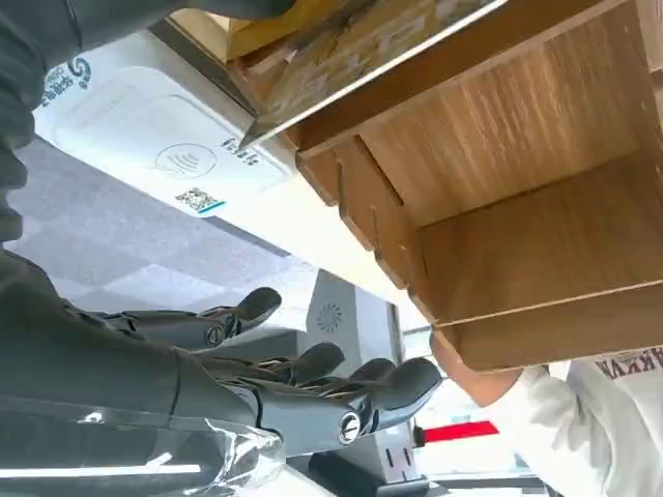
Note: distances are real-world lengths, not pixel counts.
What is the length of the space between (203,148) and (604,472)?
29.80 inches

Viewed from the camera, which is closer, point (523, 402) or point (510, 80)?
point (510, 80)

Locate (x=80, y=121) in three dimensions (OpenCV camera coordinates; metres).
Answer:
(-0.116, -0.058, 0.203)

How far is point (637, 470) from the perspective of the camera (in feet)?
2.091

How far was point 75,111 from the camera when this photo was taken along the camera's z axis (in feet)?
0.648

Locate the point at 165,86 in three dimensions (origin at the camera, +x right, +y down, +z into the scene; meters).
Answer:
(-0.070, -0.069, 0.188)

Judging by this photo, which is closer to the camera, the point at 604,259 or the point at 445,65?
the point at 445,65

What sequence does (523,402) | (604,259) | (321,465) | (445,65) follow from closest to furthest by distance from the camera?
(445,65) < (604,259) < (523,402) < (321,465)

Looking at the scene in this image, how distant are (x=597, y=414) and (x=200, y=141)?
0.736 metres

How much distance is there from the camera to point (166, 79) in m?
0.186

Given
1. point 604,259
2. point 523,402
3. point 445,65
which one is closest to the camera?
point 445,65

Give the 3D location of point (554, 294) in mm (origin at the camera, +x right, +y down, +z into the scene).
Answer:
(89, 19, 180)

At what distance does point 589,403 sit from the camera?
0.703 metres

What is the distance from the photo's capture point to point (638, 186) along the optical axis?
179 mm

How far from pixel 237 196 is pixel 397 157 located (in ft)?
0.354

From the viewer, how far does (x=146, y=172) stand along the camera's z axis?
0.783ft

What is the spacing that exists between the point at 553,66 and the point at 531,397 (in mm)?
627

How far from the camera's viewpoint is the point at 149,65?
180 mm

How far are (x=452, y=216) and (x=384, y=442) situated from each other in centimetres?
133.7

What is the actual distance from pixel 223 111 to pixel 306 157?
77 millimetres

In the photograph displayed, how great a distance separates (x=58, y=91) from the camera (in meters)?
0.188

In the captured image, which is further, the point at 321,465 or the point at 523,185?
the point at 321,465

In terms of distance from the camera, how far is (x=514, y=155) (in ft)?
0.633
